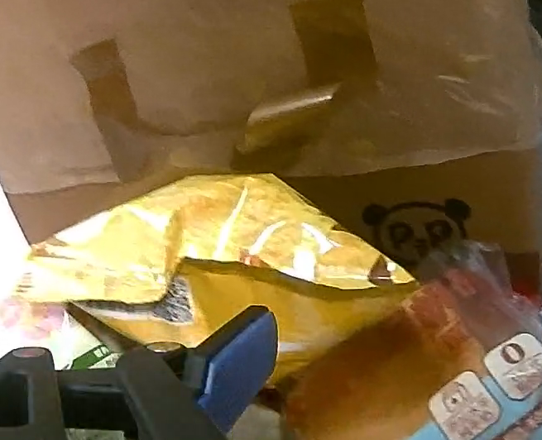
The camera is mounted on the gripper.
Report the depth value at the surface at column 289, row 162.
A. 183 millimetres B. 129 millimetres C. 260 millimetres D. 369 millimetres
C
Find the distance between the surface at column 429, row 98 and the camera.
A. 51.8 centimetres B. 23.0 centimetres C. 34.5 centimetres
B
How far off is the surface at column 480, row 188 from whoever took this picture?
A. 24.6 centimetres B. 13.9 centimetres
A
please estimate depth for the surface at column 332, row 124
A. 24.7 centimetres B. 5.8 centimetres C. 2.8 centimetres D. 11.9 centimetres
A
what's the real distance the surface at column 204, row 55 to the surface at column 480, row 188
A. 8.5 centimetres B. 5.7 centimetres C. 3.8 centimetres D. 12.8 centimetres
D
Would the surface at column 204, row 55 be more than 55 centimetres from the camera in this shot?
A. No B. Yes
A
